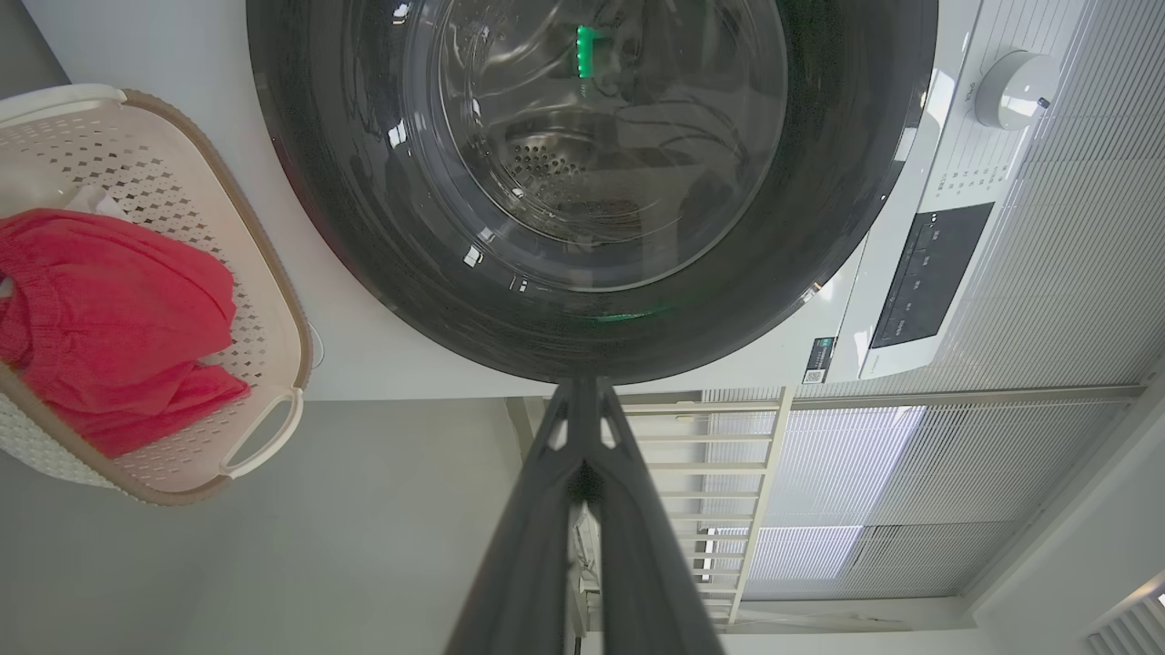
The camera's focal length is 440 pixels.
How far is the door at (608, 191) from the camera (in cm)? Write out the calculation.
Real size ≈ 49.3 cm
Edge pixels: (297, 191), (882, 191)
Size in the image = 882 - 297 = 585 px
Depth = focal length · real size / size in the image = 440 · 49.3 / 585 = 37.1 cm
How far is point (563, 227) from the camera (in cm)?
46.3
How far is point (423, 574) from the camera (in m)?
1.054
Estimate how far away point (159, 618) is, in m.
0.440
